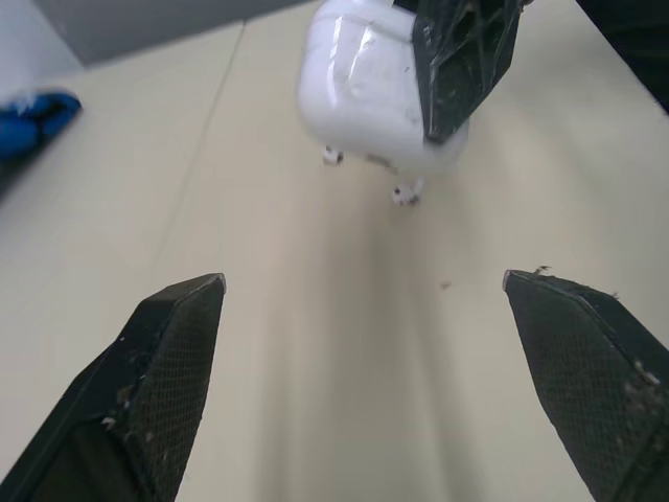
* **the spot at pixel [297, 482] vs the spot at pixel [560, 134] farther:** spot at pixel [560, 134]
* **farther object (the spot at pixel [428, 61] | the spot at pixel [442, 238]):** spot at pixel [442, 238]
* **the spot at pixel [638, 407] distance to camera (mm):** 59
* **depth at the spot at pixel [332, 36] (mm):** 111
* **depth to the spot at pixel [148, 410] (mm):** 61
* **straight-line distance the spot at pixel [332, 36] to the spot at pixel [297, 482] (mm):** 192
